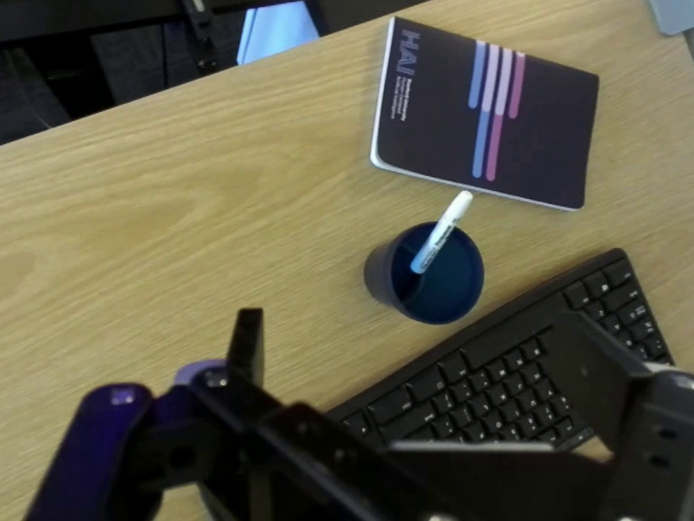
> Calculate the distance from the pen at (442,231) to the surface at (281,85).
7.4 inches
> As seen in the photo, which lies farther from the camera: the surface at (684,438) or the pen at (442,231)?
the pen at (442,231)
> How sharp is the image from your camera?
Slightly soft and grainy
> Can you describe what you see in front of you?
A wooden-topped desk holds a notebook, a cup with a marker in it and a keyboard, with dark gripper parts in the foreground.
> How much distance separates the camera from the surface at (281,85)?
17.5 inches
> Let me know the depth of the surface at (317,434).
3.5 inches
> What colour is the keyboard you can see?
The keyboard is black.
